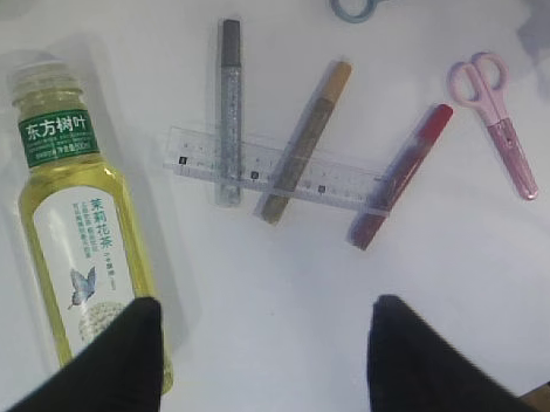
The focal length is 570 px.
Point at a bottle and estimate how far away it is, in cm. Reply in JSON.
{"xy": [86, 244], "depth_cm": 32.1}
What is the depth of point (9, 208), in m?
0.368
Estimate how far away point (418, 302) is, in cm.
44.0
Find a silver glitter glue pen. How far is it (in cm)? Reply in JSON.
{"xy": [228, 192], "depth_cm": 40.1}
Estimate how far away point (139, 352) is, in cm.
9.9
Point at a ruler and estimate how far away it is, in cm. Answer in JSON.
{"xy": [335, 185], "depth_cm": 41.4}
